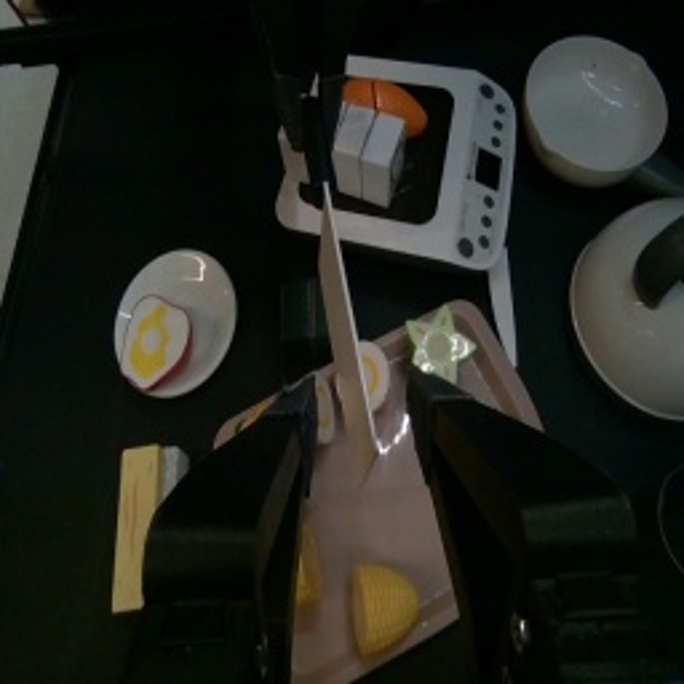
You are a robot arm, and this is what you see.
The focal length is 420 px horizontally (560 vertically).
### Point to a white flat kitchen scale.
[495, 175]

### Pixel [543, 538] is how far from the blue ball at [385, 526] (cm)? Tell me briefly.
I don't see a blue ball.

